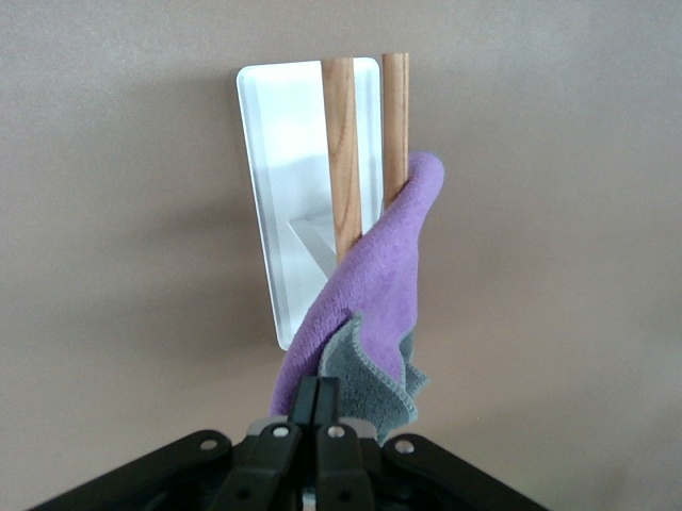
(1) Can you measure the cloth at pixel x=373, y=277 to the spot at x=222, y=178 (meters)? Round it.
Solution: 0.18m
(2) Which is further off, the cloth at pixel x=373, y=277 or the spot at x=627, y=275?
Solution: The spot at x=627, y=275
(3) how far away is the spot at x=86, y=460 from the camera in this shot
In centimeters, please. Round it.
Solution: 37cm
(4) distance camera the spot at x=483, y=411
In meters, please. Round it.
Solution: 0.52m
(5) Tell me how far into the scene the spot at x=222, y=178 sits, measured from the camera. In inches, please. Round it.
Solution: 12in
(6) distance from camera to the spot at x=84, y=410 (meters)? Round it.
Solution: 0.35m
